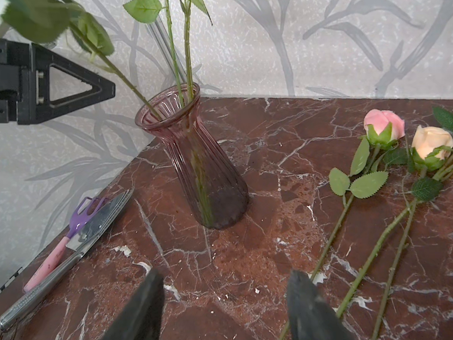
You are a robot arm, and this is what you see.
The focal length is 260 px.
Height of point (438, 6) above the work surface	0.14 m
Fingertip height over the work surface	0.26 m
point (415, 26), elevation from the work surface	0.12 m
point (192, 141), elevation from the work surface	0.16 m
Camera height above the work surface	0.35 m
